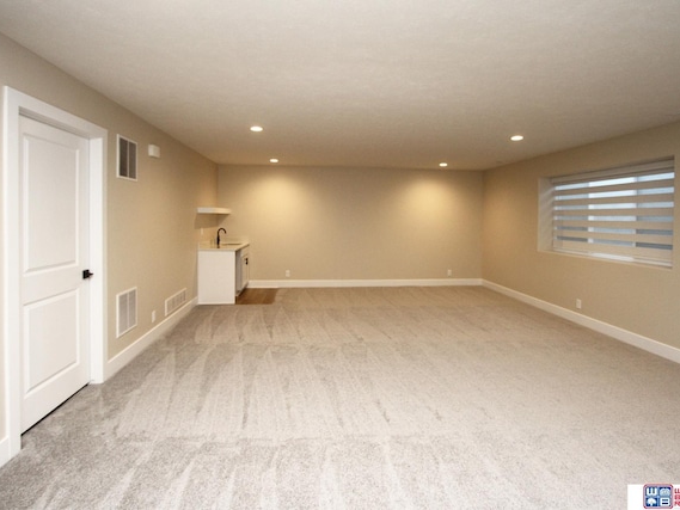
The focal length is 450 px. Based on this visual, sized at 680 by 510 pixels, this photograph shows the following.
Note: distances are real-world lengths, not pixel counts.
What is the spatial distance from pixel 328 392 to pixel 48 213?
2.39 meters

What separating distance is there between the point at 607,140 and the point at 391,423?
4.44 metres

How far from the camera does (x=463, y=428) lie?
293cm

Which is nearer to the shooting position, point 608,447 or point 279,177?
point 608,447

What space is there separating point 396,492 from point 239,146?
16.8ft

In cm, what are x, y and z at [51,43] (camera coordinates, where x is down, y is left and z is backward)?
(-125, 171, -268)

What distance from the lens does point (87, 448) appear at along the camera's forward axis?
2651mm

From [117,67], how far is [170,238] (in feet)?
8.96

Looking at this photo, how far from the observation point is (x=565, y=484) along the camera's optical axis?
2.31m

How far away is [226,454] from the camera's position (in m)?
2.60

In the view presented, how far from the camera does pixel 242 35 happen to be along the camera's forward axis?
2.54m

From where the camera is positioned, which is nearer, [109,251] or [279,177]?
[109,251]

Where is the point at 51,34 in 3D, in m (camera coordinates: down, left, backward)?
(-1.25, 1.62, -2.54)

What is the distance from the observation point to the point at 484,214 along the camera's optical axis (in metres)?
9.00

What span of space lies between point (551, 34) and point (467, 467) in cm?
244

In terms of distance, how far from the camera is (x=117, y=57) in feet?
9.53

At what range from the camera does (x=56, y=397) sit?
3229 mm

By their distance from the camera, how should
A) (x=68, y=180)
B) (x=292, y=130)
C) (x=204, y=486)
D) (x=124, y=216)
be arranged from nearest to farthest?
(x=204, y=486), (x=68, y=180), (x=124, y=216), (x=292, y=130)

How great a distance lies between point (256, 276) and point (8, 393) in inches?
241

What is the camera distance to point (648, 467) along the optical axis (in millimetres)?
2459

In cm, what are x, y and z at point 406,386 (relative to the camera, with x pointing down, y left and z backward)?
(107, -55, -365)

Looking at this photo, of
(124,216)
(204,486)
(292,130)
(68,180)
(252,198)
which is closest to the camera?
(204,486)

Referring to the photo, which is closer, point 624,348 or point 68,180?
point 68,180
